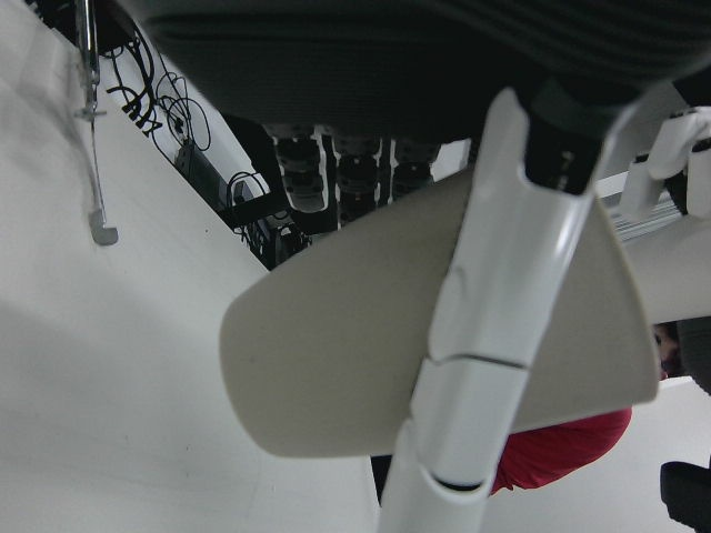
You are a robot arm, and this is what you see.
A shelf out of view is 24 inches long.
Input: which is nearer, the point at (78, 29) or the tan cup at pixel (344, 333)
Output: the tan cup at pixel (344, 333)
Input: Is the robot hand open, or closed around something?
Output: Closed around an object
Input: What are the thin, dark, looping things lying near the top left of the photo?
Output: They are black cables.
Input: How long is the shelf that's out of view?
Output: The shelf is 24 inches long.
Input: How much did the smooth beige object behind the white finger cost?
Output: The photo can't tell us what it cost.
